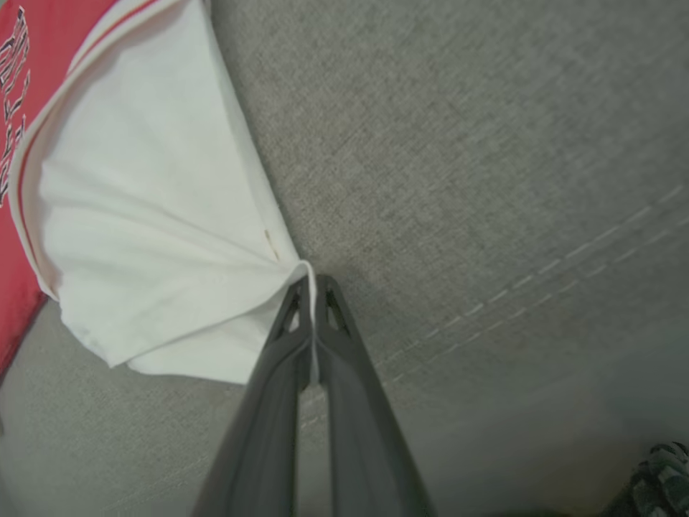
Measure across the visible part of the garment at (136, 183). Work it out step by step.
Physical span ~ 11.8 cm
Opposite edges: (88, 57), (212, 378)
Apparent span = sqrt((212 - 88)**2 + (378 - 57)**2) = 344 px
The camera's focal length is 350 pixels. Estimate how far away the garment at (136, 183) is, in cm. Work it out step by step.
Distance from the camera = focal length * physical span / apparent span = 350 * 11.8 / 344 = 12.0 cm
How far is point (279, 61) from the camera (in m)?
0.097
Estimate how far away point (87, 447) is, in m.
0.193
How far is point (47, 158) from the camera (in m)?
0.131
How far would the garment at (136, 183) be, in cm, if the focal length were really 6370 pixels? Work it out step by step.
Distance from the camera = focal length * physical span / apparent span = 6370 * 11.8 / 344 = 218.5 cm
